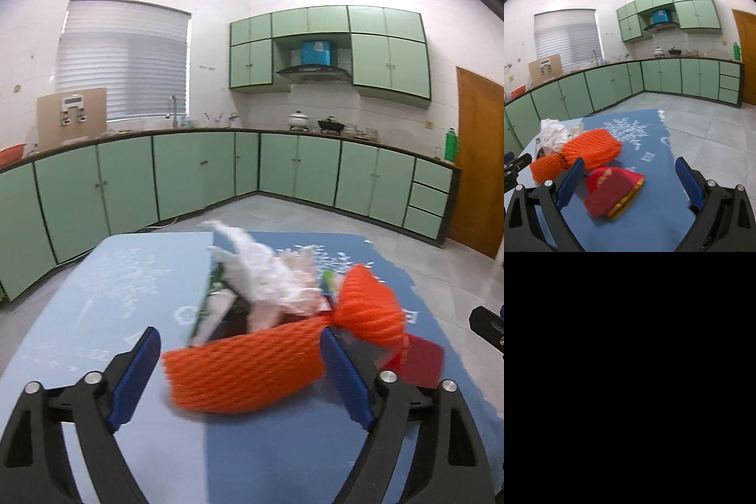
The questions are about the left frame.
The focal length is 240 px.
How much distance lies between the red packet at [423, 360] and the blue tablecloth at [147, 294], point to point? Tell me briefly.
Just about 13.3 inches.
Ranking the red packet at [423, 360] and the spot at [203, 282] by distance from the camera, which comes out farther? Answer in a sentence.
The spot at [203, 282] lies farther out.
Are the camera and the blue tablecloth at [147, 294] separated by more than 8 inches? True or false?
True.
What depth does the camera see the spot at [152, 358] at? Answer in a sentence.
The camera is 3.6 inches from the spot at [152, 358].
